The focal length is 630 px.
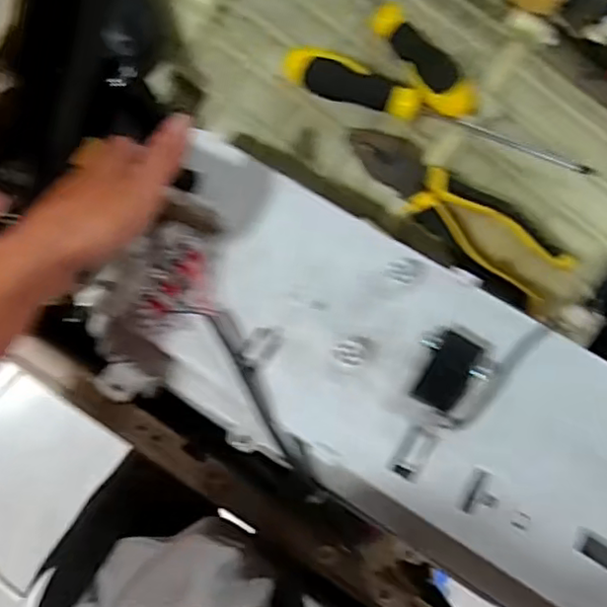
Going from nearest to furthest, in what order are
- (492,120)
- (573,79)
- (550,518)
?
(550,518) < (492,120) < (573,79)

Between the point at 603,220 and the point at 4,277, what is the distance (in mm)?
429

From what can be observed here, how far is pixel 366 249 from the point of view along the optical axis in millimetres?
420

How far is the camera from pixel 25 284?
0.985ft

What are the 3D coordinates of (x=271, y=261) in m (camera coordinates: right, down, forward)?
(-0.021, -0.028, 0.422)

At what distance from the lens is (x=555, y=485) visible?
37.6cm

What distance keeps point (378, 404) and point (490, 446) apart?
2.78 inches

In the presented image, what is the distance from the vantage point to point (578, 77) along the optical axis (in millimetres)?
548

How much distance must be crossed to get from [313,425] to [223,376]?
65 millimetres

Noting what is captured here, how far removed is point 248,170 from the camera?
0.44m

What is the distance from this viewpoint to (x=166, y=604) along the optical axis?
37.3 cm

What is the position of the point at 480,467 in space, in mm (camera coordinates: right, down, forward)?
(105, 98, 382)

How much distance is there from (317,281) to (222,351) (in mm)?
77

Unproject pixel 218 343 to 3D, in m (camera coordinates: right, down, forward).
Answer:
(-0.054, 0.026, 0.399)

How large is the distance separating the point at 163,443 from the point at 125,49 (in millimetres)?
285

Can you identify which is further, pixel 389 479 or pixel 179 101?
pixel 179 101

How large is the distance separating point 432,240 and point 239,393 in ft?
0.63

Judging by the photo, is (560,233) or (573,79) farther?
(573,79)

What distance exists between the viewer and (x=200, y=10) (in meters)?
0.48

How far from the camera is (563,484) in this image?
1.235ft

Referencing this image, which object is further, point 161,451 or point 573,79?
point 573,79

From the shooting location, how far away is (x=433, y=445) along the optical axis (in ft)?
1.26

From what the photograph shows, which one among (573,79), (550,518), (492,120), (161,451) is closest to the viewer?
(550,518)
